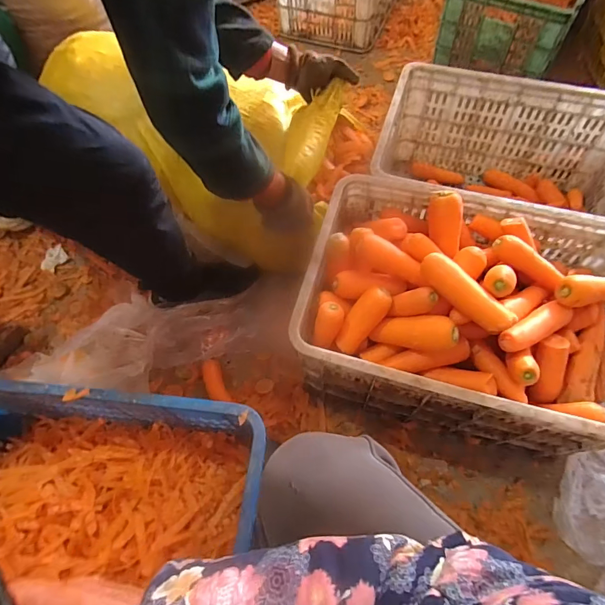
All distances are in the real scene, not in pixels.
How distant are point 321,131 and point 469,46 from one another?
2.085 feet

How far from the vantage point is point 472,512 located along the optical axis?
2.290ft

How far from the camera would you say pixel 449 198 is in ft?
1.997

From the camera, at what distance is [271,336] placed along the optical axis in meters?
0.837

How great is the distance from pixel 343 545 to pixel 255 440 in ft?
0.711

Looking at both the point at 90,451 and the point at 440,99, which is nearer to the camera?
the point at 90,451

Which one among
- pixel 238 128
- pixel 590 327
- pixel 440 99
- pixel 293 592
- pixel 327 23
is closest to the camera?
pixel 293 592

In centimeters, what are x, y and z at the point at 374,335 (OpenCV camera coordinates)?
(11.6, 5.3, 63.4)

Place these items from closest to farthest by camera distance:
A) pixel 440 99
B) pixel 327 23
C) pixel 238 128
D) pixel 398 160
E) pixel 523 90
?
pixel 238 128, pixel 523 90, pixel 440 99, pixel 398 160, pixel 327 23

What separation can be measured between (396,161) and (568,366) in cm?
63.9

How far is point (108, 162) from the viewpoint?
49.7 centimetres

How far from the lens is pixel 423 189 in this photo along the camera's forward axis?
68.5 cm

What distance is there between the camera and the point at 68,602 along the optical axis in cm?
26.5

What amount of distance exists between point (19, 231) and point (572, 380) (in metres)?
1.213

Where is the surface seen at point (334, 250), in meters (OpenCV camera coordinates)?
(0.054, -0.084, 0.652)

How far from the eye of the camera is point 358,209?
75.6 cm

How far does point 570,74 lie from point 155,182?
1.231 m

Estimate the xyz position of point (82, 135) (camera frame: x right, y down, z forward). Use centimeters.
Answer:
(-24.8, -18.8, 46.2)

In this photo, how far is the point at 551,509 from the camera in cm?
68.3

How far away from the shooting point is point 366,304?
23.88 inches

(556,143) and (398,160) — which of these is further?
(398,160)

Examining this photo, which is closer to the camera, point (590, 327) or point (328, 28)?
point (590, 327)

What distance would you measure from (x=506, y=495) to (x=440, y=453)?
12.8cm
